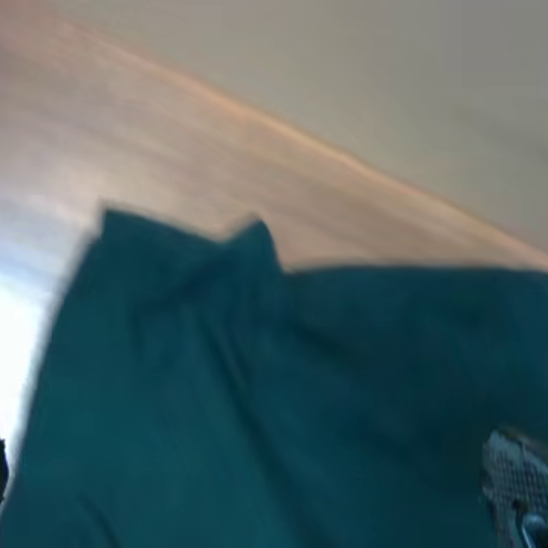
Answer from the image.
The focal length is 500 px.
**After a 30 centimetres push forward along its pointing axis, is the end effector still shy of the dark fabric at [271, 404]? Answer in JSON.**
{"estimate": false}

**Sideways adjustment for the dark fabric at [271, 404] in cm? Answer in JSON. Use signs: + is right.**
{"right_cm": 1.8}

